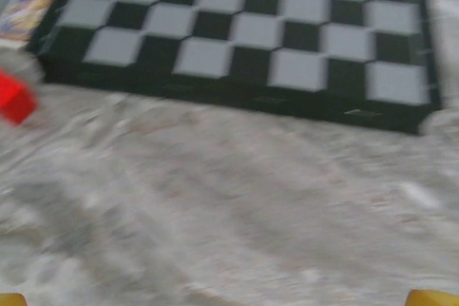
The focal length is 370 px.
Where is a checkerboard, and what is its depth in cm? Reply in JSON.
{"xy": [306, 37], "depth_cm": 32.7}
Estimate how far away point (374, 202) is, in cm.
29.5
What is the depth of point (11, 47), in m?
0.357
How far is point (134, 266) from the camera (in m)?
0.274
